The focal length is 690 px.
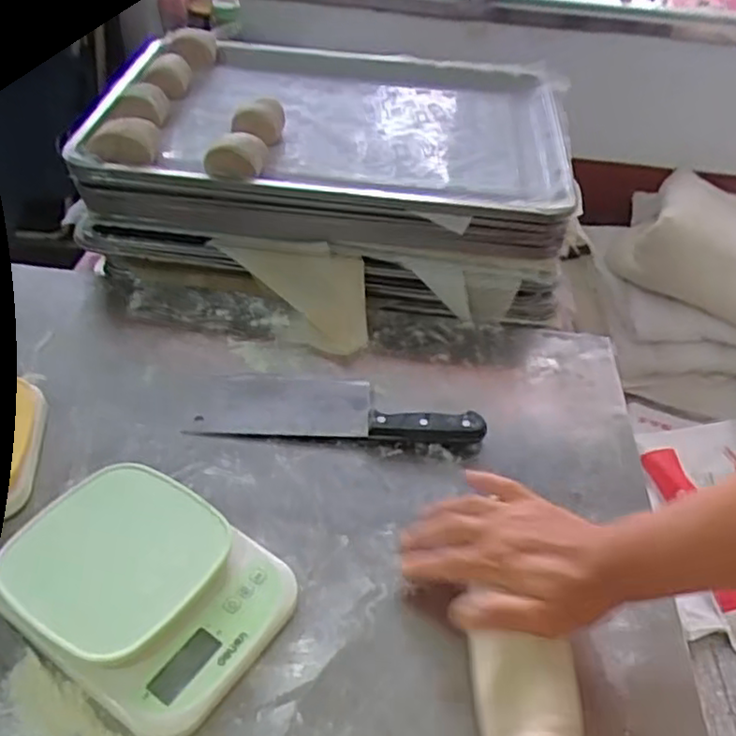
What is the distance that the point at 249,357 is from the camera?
2.357 ft

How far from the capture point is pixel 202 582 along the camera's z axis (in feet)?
1.664

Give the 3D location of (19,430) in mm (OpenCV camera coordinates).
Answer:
(-313, 56, 621)

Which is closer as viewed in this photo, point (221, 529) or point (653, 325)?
point (221, 529)

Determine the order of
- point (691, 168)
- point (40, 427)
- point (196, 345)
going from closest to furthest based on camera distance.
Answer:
point (40, 427) < point (196, 345) < point (691, 168)

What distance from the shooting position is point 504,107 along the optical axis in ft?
3.177

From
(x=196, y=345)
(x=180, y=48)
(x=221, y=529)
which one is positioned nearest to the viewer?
(x=221, y=529)

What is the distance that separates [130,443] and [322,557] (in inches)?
8.39

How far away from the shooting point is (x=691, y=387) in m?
1.783

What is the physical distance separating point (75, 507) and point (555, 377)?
0.476 metres

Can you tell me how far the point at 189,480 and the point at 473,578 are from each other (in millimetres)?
257

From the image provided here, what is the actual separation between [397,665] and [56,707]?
0.755 ft

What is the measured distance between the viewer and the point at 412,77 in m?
1.049

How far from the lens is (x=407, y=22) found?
6.969ft

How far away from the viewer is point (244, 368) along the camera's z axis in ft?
2.304

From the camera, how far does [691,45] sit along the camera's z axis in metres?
1.857

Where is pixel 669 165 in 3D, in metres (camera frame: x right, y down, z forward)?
(0.885, -0.594, 2.025)

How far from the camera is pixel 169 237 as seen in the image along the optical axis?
33.54 inches

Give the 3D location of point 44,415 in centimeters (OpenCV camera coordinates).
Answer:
(-29.8, 4.4, 63.6)

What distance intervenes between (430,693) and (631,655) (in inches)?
6.04

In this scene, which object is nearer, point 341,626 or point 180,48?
point 341,626

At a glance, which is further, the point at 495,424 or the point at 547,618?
the point at 495,424

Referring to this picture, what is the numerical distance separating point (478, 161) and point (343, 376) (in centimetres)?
34.5
